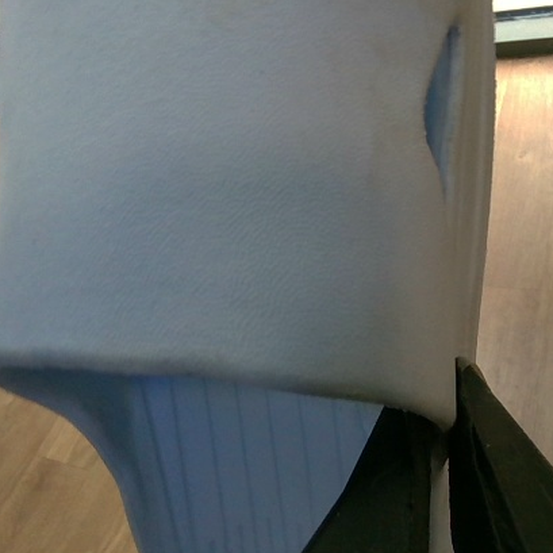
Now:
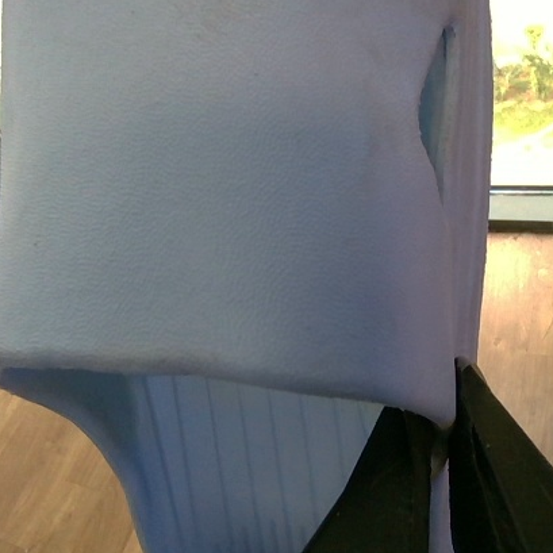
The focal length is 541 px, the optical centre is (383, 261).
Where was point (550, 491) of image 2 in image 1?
on the gripper
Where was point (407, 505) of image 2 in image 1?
on the gripper
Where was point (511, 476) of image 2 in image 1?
on the gripper
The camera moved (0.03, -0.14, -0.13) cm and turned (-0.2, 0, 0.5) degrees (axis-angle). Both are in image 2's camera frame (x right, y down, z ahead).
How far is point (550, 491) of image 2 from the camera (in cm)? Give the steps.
Match in image 1: it moves with the camera, so can't triangulate
Depth by eye ≈ 6.6 cm
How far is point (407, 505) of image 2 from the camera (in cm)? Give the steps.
Match in image 1: it moves with the camera, so can't triangulate
Depth by eye ≈ 6.3 cm
